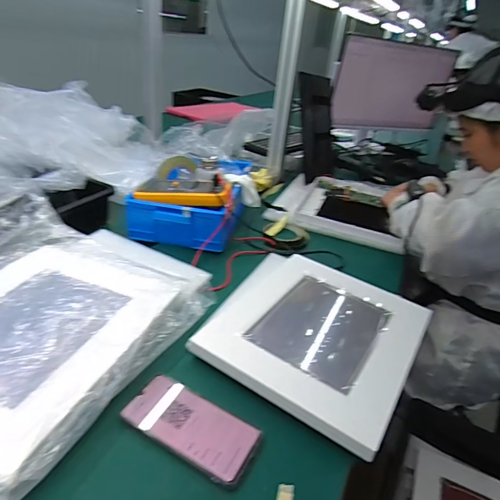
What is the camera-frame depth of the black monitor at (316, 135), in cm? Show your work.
Edge pixels: (304, 72), (310, 183)
Actual size across the line of sight: about 32.7 cm
Size in the image = sqrt((310 - 304)^2 + (183 - 72)^2) = 111 px
Focal length: about 390 px
Distance = focal length * actual size / size in the image = 390 * 32.7 / 111 = 114.9 cm
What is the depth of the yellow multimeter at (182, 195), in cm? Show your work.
Edge pixels: (133, 192), (231, 192)
Actual size across the line of sight: about 18.8 cm
Size in the image = 231 - 133 = 98 px
Distance = focal length * actual size / size in the image = 390 * 18.8 / 98 = 74.8 cm
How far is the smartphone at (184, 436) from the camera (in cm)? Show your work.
Edge pixels: (136, 395), (248, 463)
Actual size across the line of sight: about 14.5 cm
Size in the image = sqrt((248 - 136)^2 + (463 - 395)^2) = 131 px
Distance = focal length * actual size / size in the image = 390 * 14.5 / 131 = 43.2 cm
